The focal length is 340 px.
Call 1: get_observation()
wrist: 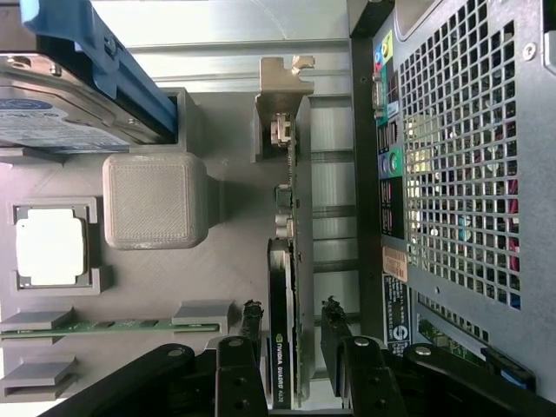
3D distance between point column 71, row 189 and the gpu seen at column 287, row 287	169 mm
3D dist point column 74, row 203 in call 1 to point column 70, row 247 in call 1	29 mm
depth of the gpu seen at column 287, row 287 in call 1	167 mm
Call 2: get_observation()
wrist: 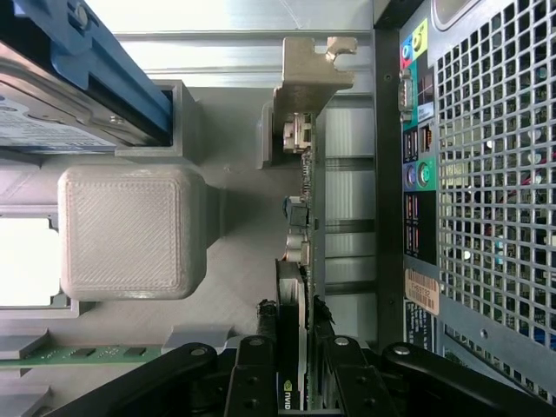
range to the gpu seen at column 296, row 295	139 mm
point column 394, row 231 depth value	203 mm
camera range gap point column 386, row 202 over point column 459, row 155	55 mm
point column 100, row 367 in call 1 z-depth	239 mm
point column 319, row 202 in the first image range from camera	249 mm
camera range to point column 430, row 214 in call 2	173 mm
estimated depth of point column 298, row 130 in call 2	136 mm
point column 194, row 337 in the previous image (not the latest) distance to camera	221 mm
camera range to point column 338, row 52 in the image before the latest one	244 mm
